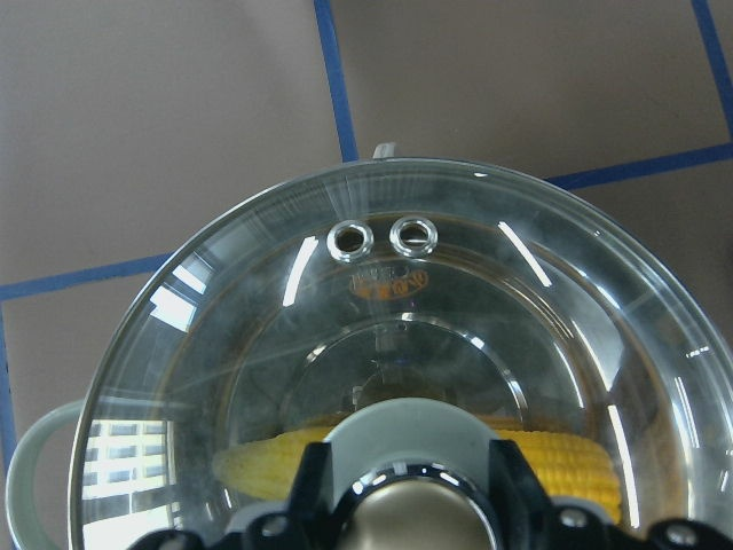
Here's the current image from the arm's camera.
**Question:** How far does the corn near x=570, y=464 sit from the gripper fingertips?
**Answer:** approx. 9.9cm

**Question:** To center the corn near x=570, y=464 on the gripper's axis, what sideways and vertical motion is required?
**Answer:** 7.3cm to the right; 2.7cm down

